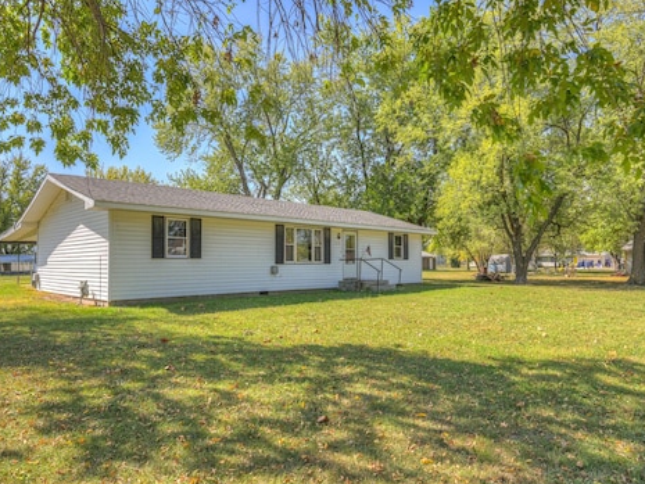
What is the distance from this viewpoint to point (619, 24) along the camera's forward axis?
17882 mm

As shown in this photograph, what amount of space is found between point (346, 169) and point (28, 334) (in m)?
23.9

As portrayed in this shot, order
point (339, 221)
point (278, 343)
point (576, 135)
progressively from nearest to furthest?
point (278, 343) → point (339, 221) → point (576, 135)

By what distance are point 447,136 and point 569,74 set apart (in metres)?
20.4

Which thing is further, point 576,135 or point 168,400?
point 576,135

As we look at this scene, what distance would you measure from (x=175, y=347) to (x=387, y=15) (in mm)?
5032

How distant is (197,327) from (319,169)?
2260cm

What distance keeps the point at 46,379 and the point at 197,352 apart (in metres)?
1.83

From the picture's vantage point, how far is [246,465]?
2907mm

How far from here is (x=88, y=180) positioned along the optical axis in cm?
1259

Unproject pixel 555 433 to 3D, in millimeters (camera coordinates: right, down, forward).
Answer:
(1797, 1481, 3520)

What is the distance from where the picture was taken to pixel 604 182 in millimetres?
18281

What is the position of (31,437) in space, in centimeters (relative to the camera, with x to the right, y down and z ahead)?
(-217, 146, 323)

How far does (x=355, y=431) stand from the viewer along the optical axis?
3.46 m

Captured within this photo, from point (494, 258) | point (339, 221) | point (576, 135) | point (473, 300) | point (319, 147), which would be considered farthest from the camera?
point (494, 258)

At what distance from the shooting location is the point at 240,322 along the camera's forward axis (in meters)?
8.61

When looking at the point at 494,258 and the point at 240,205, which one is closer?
the point at 240,205

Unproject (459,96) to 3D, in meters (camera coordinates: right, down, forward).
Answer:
(1.07, -1.13, 3.52)

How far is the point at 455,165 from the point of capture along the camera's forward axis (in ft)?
71.4

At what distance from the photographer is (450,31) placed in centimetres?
368

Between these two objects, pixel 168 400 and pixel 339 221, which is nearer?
pixel 168 400

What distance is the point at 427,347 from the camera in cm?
649

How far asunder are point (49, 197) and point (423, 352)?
520 inches
